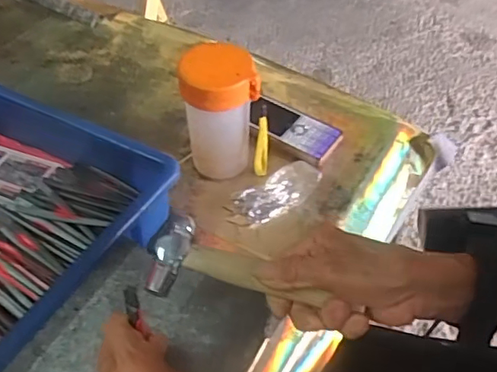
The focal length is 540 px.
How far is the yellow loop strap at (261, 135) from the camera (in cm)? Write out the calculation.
Edges: (265, 104), (259, 176)
True span across the line of sight: about 7.2 cm
Span in the image = sqrt((265 - 259)^2 + (176 - 104)^2) = 72 px
Distance from the camera = focal length * true span / span in the image = 540 * 7.2 / 72 = 54.0 cm
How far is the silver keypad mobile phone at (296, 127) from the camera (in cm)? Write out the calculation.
Edges: (249, 109), (335, 147)
True span across the line of sight: about 10.6 cm
Span in the image = sqrt((335 - 249)^2 + (147 - 109)^2) = 94 px
Distance from the camera = focal length * true span / span in the image = 540 * 10.6 / 94 = 60.9 cm
